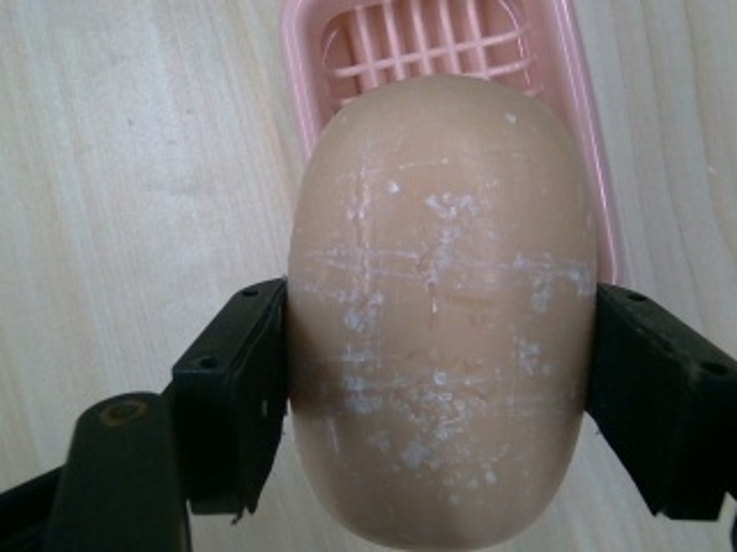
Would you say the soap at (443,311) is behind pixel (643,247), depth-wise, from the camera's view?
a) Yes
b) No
b) No

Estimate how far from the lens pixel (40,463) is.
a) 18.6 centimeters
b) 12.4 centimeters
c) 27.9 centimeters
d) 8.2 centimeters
a) 18.6 centimeters

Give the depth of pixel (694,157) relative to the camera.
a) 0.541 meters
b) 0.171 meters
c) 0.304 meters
b) 0.171 meters

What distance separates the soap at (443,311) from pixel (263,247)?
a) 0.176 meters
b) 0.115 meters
b) 0.115 meters

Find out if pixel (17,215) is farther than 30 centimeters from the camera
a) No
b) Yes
a) No

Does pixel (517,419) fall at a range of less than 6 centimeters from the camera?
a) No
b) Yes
a) No

